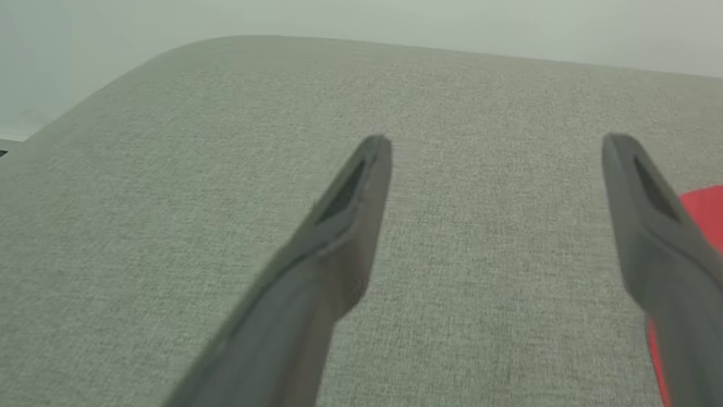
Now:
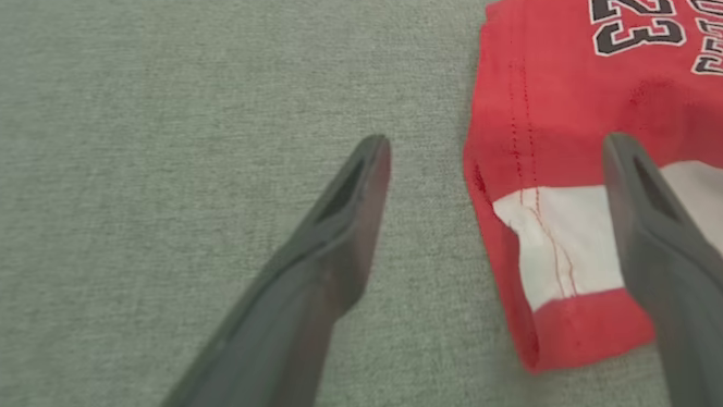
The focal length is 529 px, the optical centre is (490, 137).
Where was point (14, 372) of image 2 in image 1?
out of view
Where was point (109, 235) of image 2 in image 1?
[399, 346]
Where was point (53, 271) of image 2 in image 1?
[365, 367]
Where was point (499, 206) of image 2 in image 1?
hidden
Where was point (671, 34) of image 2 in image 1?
out of view
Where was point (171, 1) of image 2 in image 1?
[427, 168]
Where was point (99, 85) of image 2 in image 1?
[385, 230]
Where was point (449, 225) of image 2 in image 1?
[641, 379]
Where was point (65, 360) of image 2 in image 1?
out of view
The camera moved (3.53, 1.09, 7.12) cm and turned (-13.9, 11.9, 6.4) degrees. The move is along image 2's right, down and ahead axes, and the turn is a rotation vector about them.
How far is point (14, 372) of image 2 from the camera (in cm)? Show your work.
Same point in image 1: out of view, so can't triangulate
Estimated depth ~ 12.6 cm
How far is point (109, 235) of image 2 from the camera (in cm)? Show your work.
Same point in image 1: (399, 346)
Lens distortion: too large to triangulate
Estimated depth ~ 15.3 cm
